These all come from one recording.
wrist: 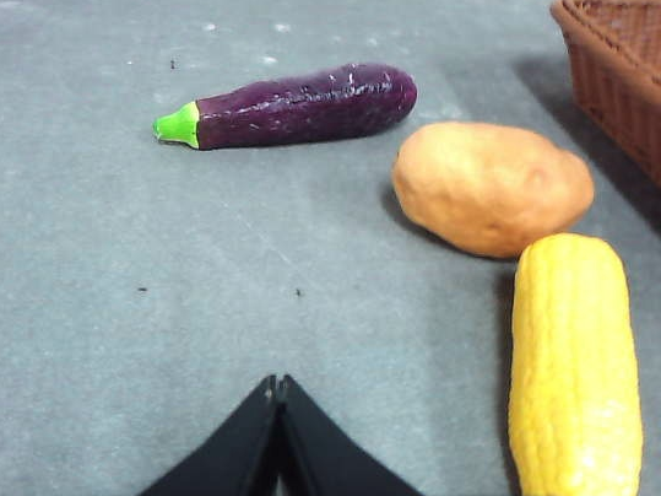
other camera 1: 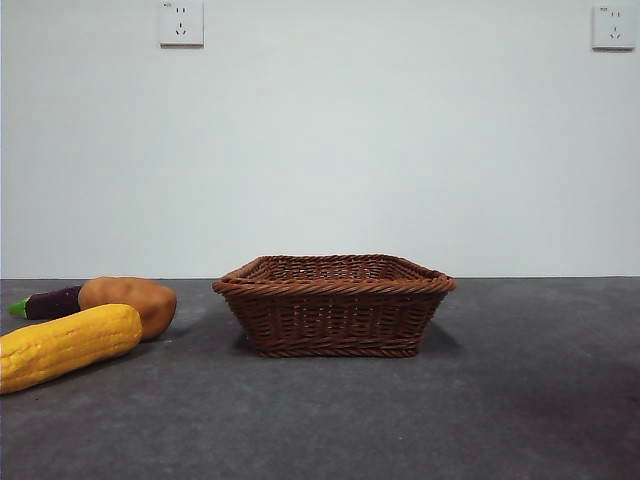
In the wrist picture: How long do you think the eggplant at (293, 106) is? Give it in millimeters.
Approximately 170 mm.
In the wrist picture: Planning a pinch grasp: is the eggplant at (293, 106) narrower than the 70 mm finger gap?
Yes.
